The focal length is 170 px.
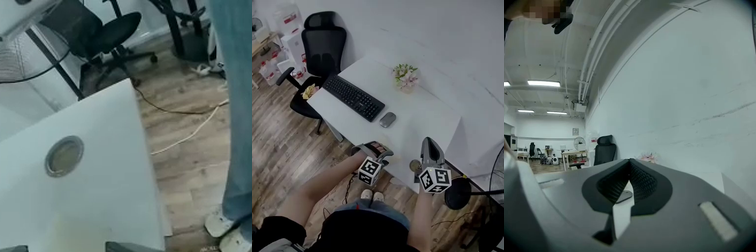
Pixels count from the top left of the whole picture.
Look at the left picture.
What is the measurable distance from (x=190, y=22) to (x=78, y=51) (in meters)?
1.491

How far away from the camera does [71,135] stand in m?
0.253

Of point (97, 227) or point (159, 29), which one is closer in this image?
point (97, 227)

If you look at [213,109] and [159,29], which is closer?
[213,109]

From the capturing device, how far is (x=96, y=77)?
2125 millimetres

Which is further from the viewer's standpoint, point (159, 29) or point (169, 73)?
point (159, 29)

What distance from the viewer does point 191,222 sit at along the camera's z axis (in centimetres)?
87.0

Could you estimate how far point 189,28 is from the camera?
2.034 meters

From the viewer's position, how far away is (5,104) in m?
0.736

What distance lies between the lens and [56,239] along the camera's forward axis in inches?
5.58

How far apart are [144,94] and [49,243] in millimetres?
1552

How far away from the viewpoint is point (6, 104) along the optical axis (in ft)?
2.445

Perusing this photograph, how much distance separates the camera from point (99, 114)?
0.256 m

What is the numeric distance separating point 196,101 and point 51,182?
1.374 m

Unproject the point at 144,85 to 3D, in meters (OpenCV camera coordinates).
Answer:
(0.176, -0.373, 1.712)

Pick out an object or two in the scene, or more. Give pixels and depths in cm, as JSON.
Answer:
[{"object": "table", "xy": [22, 181], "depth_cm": 22.3}]

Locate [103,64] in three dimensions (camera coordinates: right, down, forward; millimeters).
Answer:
(-234, -698, 2006)

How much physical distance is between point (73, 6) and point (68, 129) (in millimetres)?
1563
